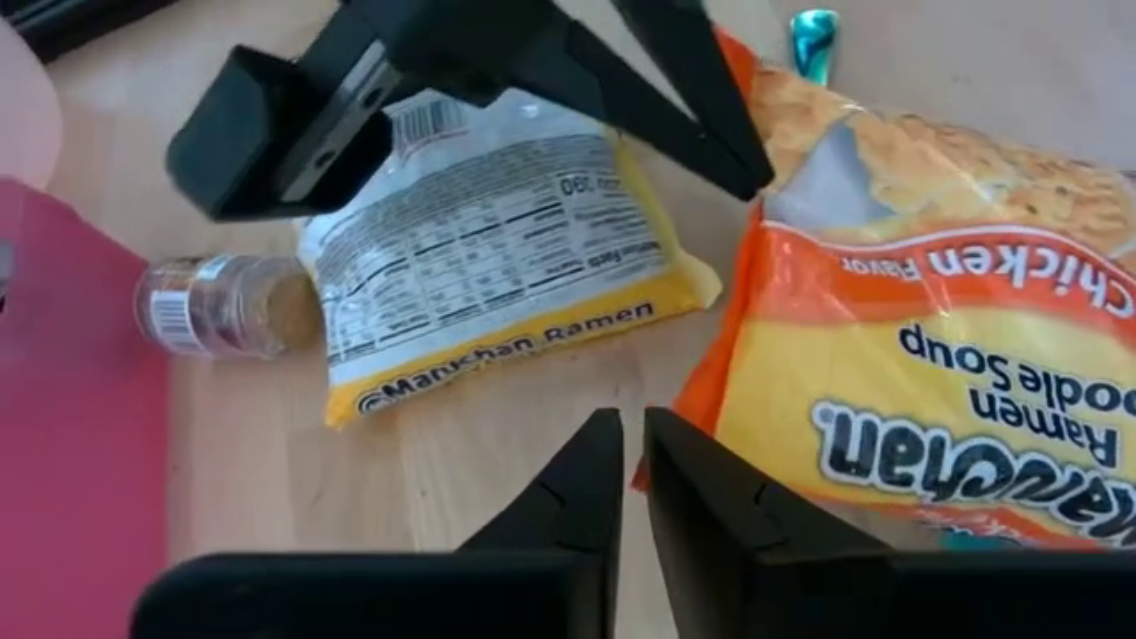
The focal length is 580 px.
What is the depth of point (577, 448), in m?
0.086
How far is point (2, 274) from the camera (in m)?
0.198
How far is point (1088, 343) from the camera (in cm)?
11.6
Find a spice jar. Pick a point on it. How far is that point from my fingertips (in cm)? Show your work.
Where the fingertips would meet: pixel (626, 425), depth ≈ 11.0 cm
Spice jar: pixel (224, 306), depth ≈ 20.9 cm
Forward = object depth − fingertip depth = 20.9 − 11.0 = 9.9 cm
Right of the fingertips ≈ -13.8 cm
Down from the fingertips ≈ -2.6 cm
Straight-line distance = √(forward² + right² + down²) = √(9.9² + (-13.8)² + (-2.6)²) = 17.2 cm
